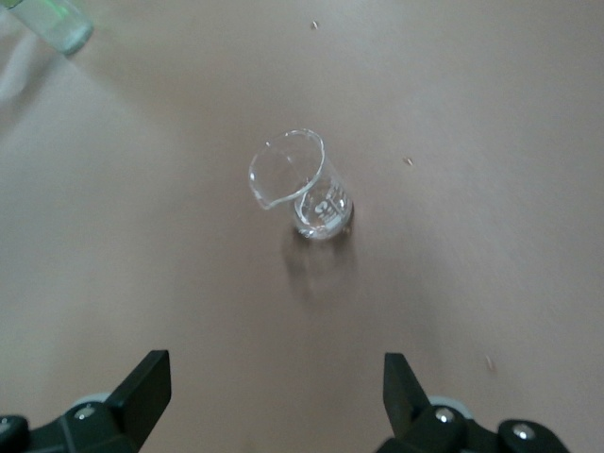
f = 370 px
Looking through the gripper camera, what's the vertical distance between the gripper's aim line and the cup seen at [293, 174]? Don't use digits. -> up: three inches
